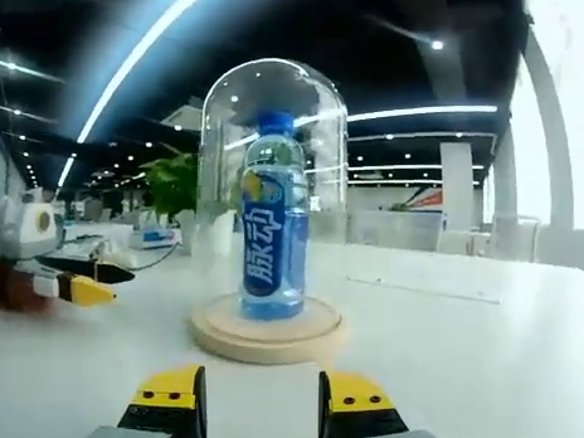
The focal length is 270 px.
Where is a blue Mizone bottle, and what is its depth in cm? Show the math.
Location: (273, 178)
Edges: (241, 216), (307, 216)
Apparent size = 307 - 241 = 66 px
Real size ≈ 6.3 cm
Distance = focal length * real size / apparent size = 270 * 6.3 / 66 = 25.8 cm
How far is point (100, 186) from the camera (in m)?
4.547
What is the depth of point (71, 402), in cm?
11.3
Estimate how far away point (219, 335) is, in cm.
22.3
